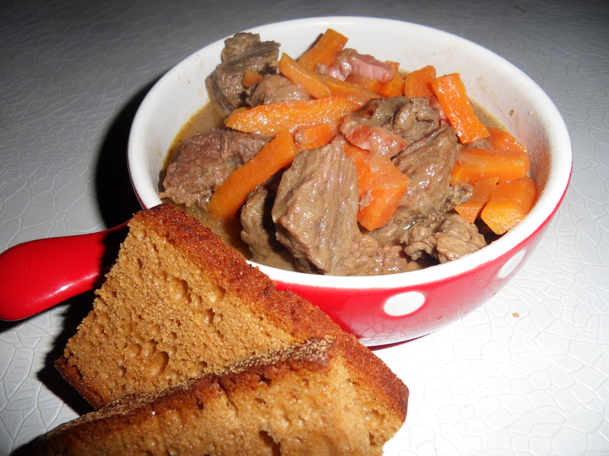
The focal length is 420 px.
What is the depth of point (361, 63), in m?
0.184
